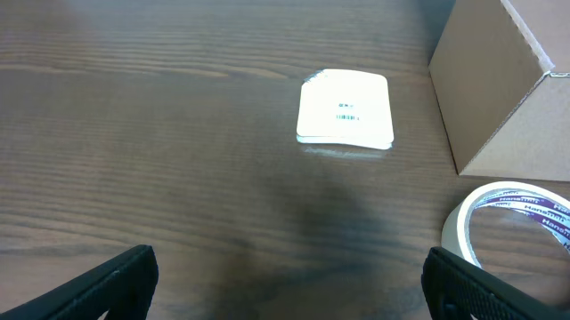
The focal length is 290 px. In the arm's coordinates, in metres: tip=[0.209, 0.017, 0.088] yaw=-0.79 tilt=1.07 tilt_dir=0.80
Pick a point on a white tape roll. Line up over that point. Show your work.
White tape roll: at (521, 196)
Where the gripper would land: (289, 308)
Gap right in the picture ≈ 0.156 m
Gap up in the picture ≈ 0.065 m
Picture right, in the arm's axes = (cos(yaw), sin(yaw)) = (cos(-0.79), sin(-0.79)) = (0.704, -0.710)
Picture up, in the arm's axes = (-sin(yaw), cos(yaw)) = (0.710, 0.704)
Move = gap right * picture right + gap up * picture up = 0.156 * (0.704, -0.710) + 0.065 * (0.710, 0.704) = (0.156, -0.065) m
Goal = tip + move = (0.209, 0.017) + (0.156, -0.065) = (0.365, -0.048) m
Length of the move = sqrt(0.156^2 + (-0.065)^2) = 0.169 m
Lined up before moving (within 0.02 m)? 0.169 >= 0.02, so no
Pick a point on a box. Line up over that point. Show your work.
Box: at (500, 66)
Where the gripper would land: (289, 308)
Gap right in the picture ≈ 0.132 m
Gap up in the picture ≈ 0.124 m
Picture right, in the arm's axes = (cos(yaw), sin(yaw)) = (cos(-0.79), sin(-0.79)) = (0.704, -0.710)
Picture up, in the arm's axes = (-sin(yaw), cos(yaw)) = (0.710, 0.704)
Move = gap right * picture right + gap up * picture up = 0.132 * (0.704, -0.710) + 0.124 * (0.710, 0.704) = (0.181, -0.006) m
Goal = tip + move = (0.209, 0.017) + (0.181, -0.006) = (0.390, 0.011) m
Length of the move = sqrt(0.181^2 + (-0.006)^2) = 0.181 m
Lined up before moving (within 0.02 m)? 0.181 >= 0.02, so no
